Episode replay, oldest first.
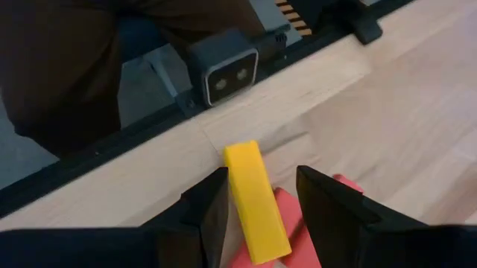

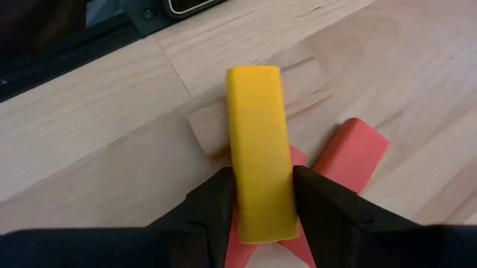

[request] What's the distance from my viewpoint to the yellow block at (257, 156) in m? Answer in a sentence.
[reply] Seen from the camera, the yellow block at (257, 156) lies at a depth of 0.097 metres.
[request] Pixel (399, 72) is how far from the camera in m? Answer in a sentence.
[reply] The camera is separated from pixel (399, 72) by 0.147 metres.
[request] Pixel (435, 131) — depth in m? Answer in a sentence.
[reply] Looking through the camera, pixel (435, 131) is about 0.143 metres away.
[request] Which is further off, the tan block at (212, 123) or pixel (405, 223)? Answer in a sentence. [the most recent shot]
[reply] Comparing how far the tan block at (212, 123) and pixel (405, 223) are from the camera, the farther is the tan block at (212, 123).
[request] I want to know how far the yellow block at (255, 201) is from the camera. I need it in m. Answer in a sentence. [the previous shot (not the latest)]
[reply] Seen from the camera, the yellow block at (255, 201) lies at a depth of 0.146 metres.
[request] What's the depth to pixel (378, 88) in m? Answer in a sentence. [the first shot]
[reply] Measured from the camera, pixel (378, 88) is 0.215 metres away.
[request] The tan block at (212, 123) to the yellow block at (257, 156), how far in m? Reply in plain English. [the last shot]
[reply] Straight-line distance, the tan block at (212, 123) to the yellow block at (257, 156): 0.028 metres.
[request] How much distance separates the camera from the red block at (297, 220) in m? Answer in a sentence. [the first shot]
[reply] From the lens, the red block at (297, 220) is about 0.157 metres away.
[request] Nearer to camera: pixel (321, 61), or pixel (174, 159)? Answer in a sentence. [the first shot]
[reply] Between pixel (174, 159) and pixel (321, 61), the nearer to the camera turns out to be pixel (174, 159).
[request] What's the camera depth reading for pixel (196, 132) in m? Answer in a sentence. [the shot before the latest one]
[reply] The camera sees pixel (196, 132) at a depth of 0.185 metres.
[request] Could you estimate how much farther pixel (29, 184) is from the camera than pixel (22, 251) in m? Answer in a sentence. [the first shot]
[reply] Depth-wise, pixel (29, 184) exceeds pixel (22, 251) by 0.128 metres.
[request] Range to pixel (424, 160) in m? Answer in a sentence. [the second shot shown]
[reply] The camera sees pixel (424, 160) at a depth of 0.138 metres.
